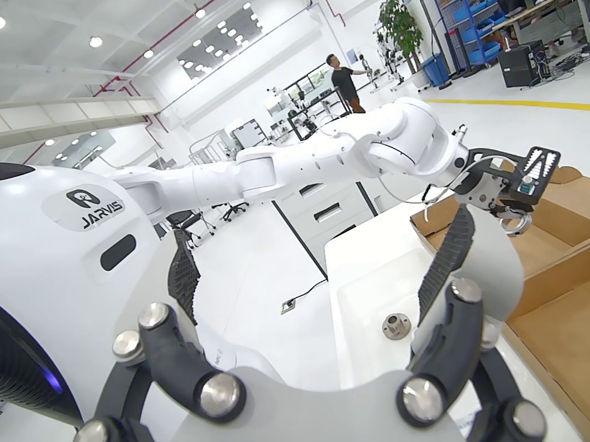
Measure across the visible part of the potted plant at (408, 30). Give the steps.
Real size ≈ 44.4 cm
Edge pixels: (392, 40), (417, 25)
Size in the image = √((417 − 392)² + (40 − 25)²) = 29 px
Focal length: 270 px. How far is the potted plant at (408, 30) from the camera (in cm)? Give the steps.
Distance = focal length × real size ÷ size in the image = 270 × 44.4 ÷ 29 = 413.4 cm
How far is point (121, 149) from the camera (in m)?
5.928
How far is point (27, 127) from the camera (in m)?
4.335
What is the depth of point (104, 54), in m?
5.065
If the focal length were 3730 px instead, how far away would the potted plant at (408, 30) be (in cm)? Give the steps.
Distance = focal length × real size ÷ size in the image = 3730 × 44.4 ÷ 29 = 5710.8 cm
